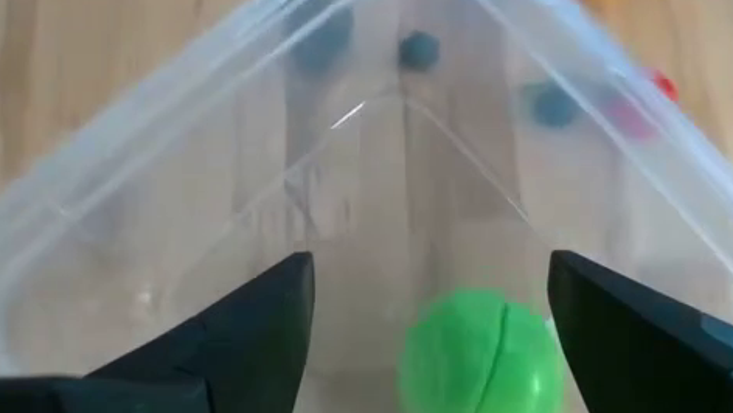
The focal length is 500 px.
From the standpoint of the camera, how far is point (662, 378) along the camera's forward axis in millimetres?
68

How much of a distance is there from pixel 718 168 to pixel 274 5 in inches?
7.31

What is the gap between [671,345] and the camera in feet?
0.215

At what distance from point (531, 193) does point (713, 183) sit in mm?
77

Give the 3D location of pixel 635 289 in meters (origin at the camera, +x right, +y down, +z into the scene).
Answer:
(0.045, 0.014, 0.083)

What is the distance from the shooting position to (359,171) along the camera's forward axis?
7.15 inches

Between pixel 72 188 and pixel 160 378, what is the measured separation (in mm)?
139

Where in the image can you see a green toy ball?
(482,370)

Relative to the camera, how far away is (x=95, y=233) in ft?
0.564

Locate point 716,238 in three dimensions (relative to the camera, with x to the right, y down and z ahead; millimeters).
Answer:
(138, 13, 192)

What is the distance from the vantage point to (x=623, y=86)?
0.638ft

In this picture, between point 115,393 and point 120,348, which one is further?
point 120,348

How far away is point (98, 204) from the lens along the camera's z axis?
0.567ft

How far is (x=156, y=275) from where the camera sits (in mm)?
172

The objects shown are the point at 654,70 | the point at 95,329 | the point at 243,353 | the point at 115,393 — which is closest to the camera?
the point at 115,393

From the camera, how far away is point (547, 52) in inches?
7.58

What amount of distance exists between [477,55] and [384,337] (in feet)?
0.364

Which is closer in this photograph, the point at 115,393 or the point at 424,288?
the point at 115,393
